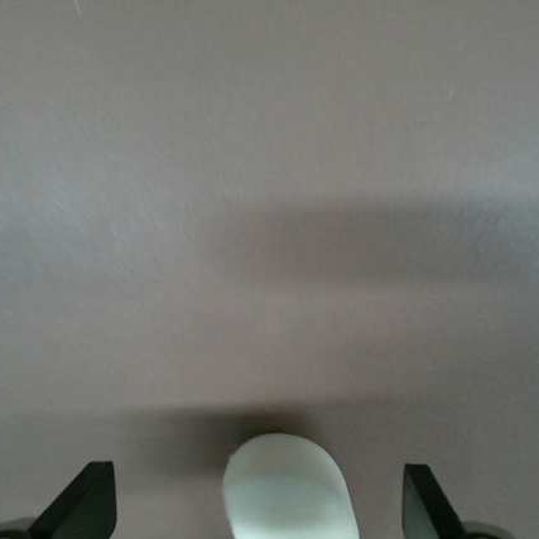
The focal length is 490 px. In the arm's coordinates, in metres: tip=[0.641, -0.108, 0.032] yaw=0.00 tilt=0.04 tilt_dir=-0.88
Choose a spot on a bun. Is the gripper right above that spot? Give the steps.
Bun: pixel (292, 518)
Going straight down, the gripper lands at: (259, 476)
Error right in the image ~ 0.011 m
Error up in the image ~ -0.010 m
Image right, in the arm's axes = (cos(yaw), sin(yaw)) = (cos(0.00), sin(0.00)) = (1.000, 0.000)
Image up, in the arm's axes = (-sin(yaw), cos(yaw)) = (0.000, 1.000)
Move = error right * image right + error up * image up = 0.011 * (1.000, 0.000) + (-0.010) * (0.000, 1.000) = (0.011, -0.010) m
Target = tip + move = (0.641, -0.108) + (0.011, -0.010) = (0.652, -0.118) m
Distance to move = sqrt(0.011**2 + (-0.010)**2) = 0.015 m
Lined up (within 0.02 m)? 0.015 < 0.02, so yes
